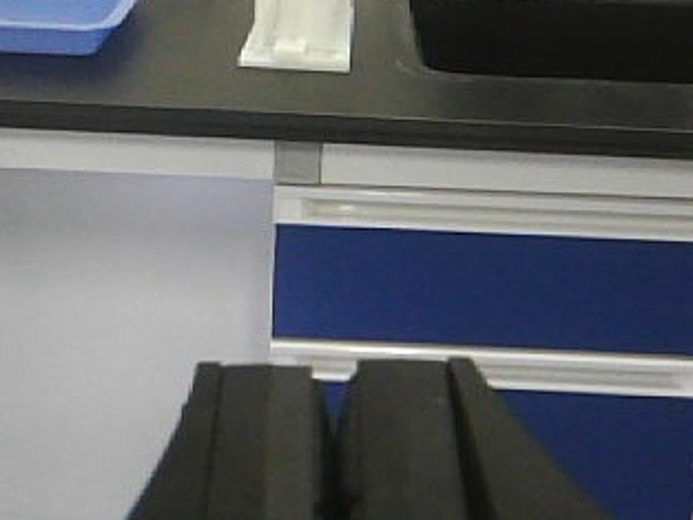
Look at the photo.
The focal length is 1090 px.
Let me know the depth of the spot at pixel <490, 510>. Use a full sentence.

The spot at pixel <490, 510> is at a depth of 0.09m.

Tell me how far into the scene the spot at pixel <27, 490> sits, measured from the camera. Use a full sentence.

The spot at pixel <27, 490> sits 1.47m from the camera.

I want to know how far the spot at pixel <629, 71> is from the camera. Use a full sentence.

The depth of the spot at pixel <629, 71> is 1.37m.

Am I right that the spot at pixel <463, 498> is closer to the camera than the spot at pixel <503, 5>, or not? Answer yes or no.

Yes.

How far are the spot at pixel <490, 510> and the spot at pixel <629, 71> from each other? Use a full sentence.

Measured in 3D, the distance from the spot at pixel <490, 510> to the spot at pixel <629, 71> is 1.35m.

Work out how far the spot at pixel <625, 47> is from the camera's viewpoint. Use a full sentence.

The range from the camera to the spot at pixel <625, 47> is 1.36m.

